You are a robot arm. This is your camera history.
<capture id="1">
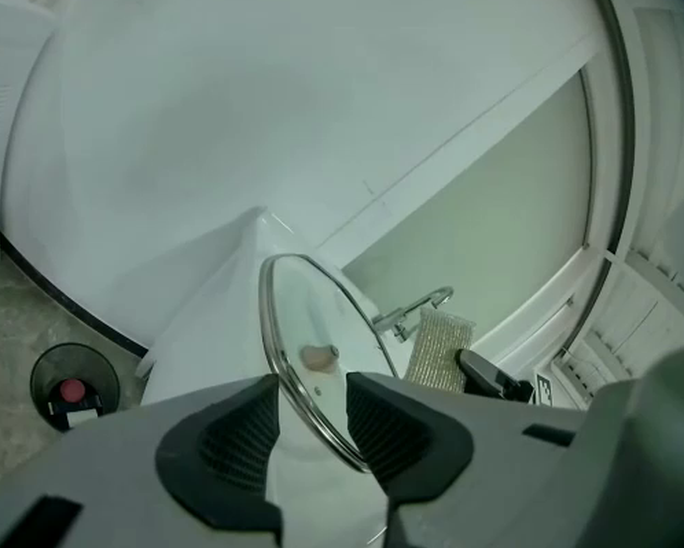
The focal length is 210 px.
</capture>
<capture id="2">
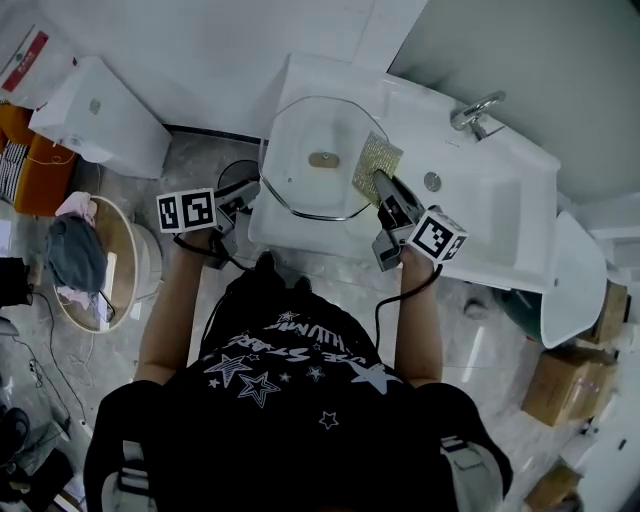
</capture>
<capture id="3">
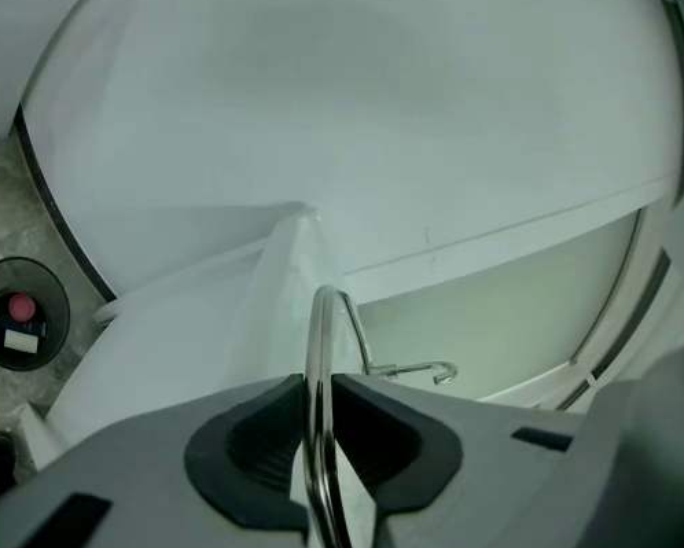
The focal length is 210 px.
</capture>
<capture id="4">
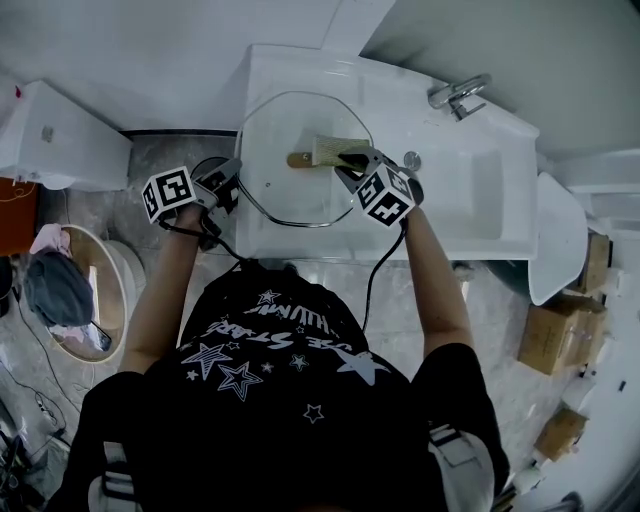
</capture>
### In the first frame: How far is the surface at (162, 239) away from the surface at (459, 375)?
Just about 63.7cm.

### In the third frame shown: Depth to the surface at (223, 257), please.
Looks like 36.2cm.

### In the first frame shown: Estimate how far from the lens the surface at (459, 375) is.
The surface at (459, 375) sits about 24.6cm away.

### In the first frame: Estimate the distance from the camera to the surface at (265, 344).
Around 14.7cm.

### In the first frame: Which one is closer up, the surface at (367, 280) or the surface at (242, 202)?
The surface at (242, 202) is closer.

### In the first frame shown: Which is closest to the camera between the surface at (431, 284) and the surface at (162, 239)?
Going with the surface at (162, 239).

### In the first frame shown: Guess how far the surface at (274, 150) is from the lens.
Roughly 36.4cm.

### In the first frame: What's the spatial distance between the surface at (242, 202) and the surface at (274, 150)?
Close to 12.9cm.

